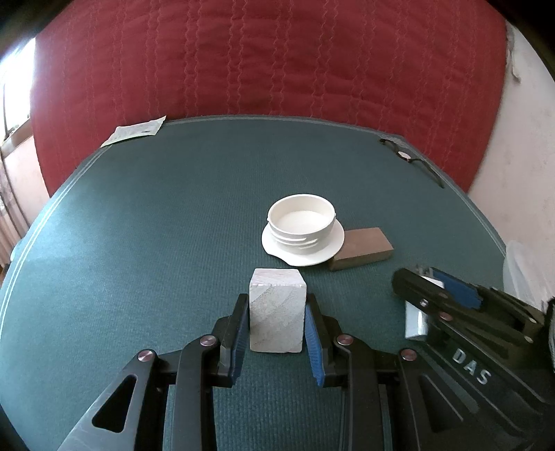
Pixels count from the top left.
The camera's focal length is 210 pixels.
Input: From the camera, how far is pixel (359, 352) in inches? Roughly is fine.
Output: 3 inches
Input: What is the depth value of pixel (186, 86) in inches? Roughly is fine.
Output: 14 inches
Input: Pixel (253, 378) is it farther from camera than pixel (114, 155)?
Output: Nope
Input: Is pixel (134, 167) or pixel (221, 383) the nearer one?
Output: Pixel (221, 383)
